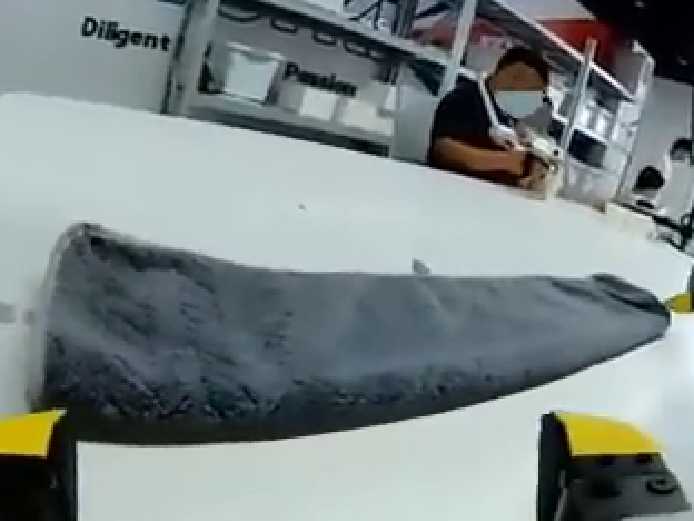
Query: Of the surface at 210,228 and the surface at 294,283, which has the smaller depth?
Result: Going with the surface at 294,283.
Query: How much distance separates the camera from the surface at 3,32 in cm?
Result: 175 cm from the camera.
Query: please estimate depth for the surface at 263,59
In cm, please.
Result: That's 225 cm.
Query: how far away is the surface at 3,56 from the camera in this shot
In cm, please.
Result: 182 cm, roughly.
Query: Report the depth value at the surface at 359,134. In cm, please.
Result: That's 250 cm.
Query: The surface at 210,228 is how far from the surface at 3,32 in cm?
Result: Around 240 cm.
